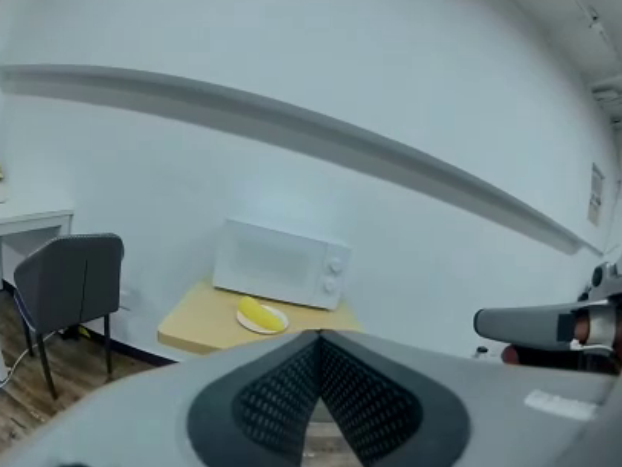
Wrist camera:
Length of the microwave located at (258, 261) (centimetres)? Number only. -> 45.4
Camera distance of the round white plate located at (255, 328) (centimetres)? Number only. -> 59.3
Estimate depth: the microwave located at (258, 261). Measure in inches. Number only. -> 30.1
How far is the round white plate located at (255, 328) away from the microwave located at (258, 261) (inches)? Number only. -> 9.3
